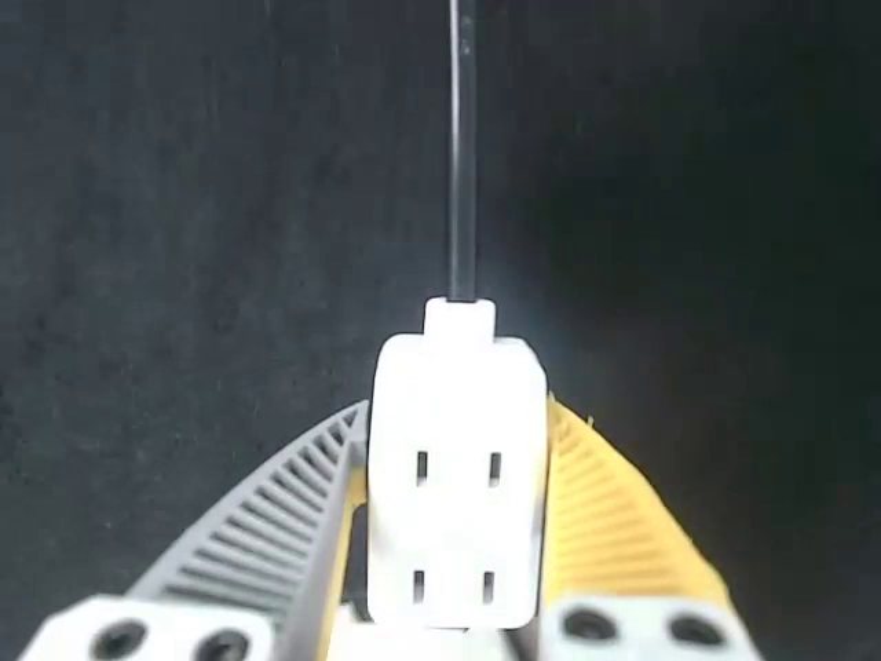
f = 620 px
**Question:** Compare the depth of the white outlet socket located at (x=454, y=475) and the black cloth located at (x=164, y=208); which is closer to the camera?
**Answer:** That would be the white outlet socket.

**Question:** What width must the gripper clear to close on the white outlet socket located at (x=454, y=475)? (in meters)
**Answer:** The white outlet socket located at (x=454, y=475): about 0.034m.

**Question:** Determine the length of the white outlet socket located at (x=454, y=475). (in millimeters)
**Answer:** Roughly 63mm at its longest.

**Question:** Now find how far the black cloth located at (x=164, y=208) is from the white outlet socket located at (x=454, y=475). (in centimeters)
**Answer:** I get 12.6cm.

